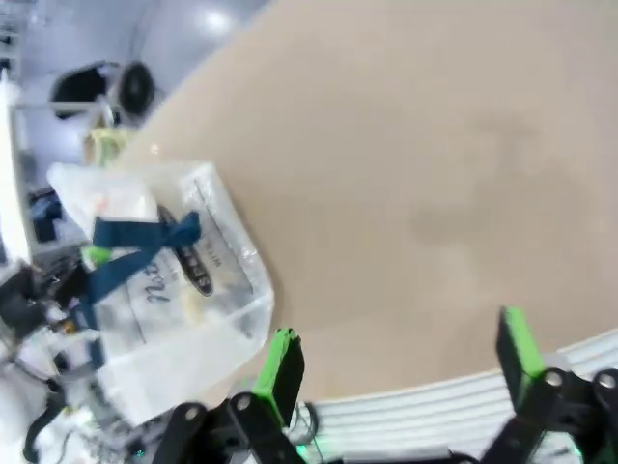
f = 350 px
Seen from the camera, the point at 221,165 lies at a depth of 0.49 meters.
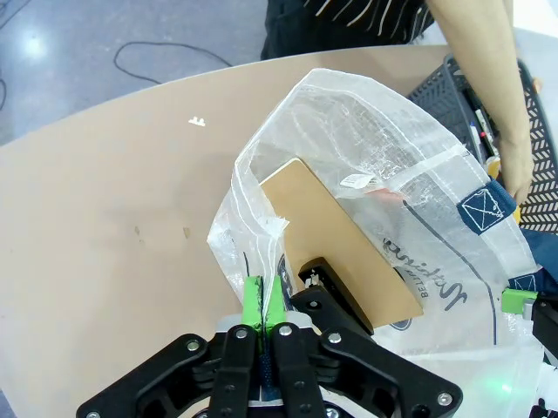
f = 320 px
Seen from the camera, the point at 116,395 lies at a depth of 0.07 meters.
